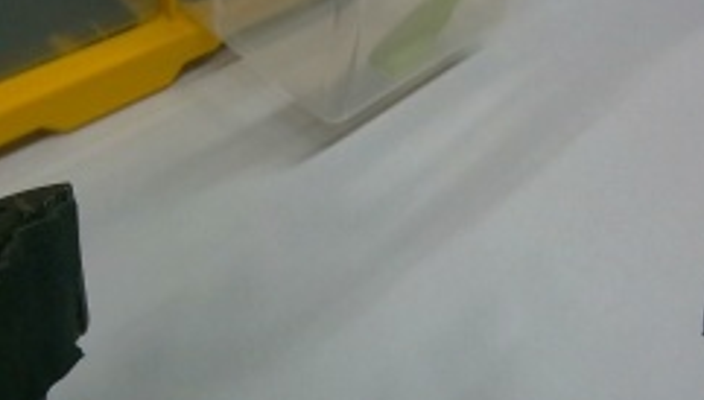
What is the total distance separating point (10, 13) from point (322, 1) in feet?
0.36

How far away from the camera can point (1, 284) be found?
0.227 ft

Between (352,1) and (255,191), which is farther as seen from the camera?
(255,191)

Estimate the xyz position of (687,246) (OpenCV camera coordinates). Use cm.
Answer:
(13.0, 1.8, 24.7)

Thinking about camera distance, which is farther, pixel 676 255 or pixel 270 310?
pixel 676 255

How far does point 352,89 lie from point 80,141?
109 mm

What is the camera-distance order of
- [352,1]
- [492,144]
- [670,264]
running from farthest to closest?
[492,144]
[670,264]
[352,1]

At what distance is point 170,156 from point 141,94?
3.6 cm

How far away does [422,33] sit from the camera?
0.791ft

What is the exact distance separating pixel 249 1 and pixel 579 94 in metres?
0.16

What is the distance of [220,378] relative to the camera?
0.19 meters

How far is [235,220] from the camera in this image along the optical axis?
228 mm

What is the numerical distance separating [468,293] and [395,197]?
0.05m

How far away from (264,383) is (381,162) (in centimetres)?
10.3

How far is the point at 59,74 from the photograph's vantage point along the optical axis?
0.769 feet

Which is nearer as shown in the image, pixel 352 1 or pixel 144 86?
pixel 352 1

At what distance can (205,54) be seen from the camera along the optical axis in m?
0.29

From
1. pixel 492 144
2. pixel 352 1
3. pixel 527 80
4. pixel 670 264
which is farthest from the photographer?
pixel 527 80

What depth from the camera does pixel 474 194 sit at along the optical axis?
9.88 inches

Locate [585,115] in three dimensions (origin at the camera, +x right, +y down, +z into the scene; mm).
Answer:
(106, -39, 290)

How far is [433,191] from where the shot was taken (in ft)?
0.82

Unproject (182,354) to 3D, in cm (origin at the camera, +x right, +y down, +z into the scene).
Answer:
(-5.2, 4.7, 19.3)

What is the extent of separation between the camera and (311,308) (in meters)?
0.21
